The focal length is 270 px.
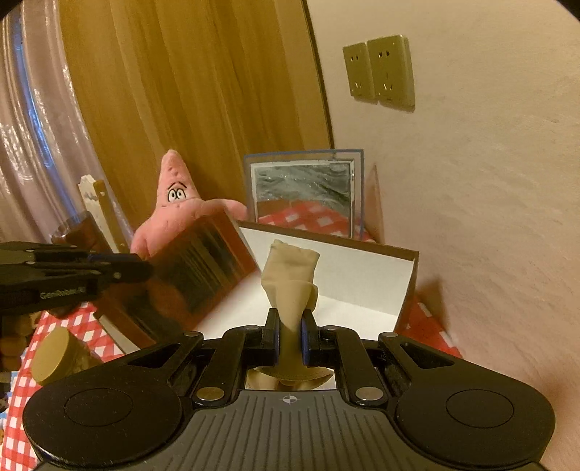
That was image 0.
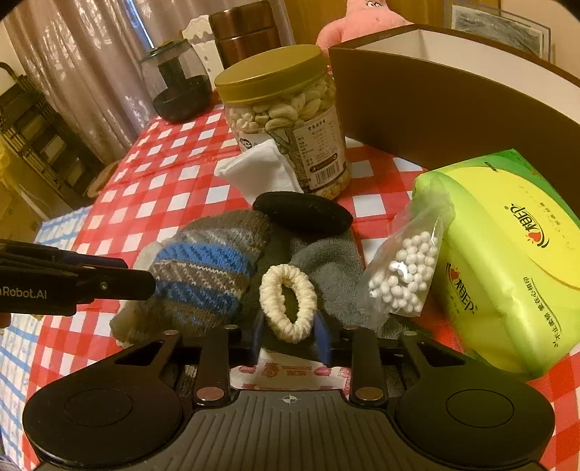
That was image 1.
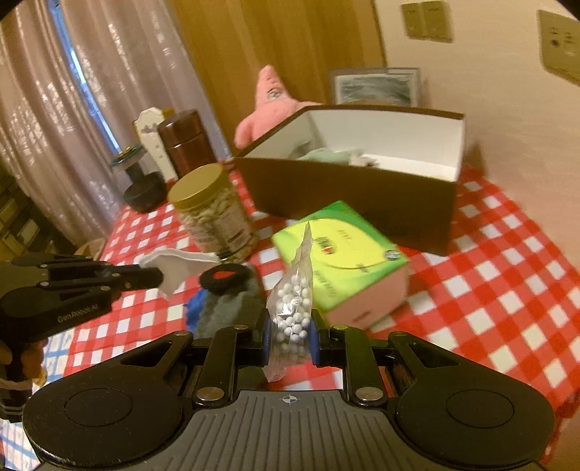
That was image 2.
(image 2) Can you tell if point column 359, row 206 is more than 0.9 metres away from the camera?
no

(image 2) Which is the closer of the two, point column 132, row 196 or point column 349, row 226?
Point column 349, row 226.

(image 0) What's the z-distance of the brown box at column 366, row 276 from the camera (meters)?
Roughly 0.319 metres from the viewpoint.

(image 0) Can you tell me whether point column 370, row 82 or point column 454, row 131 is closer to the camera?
Looks like point column 454, row 131.

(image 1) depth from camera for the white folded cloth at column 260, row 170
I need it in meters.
Approximately 0.211 metres.

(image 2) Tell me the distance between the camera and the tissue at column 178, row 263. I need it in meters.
The camera is 0.232 metres from the tissue at column 178, row 263.

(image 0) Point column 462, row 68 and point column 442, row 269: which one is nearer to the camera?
Point column 462, row 68 is the nearer one.

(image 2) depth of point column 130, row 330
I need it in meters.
About 0.373 metres.

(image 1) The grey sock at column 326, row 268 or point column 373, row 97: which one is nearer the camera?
Looks like the grey sock at column 326, row 268.

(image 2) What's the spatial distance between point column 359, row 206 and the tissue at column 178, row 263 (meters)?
The distance is about 0.236 metres.

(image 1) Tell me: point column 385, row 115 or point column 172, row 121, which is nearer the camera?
Point column 385, row 115 is the nearer one.

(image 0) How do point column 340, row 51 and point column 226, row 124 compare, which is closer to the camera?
Point column 340, row 51 is closer to the camera.

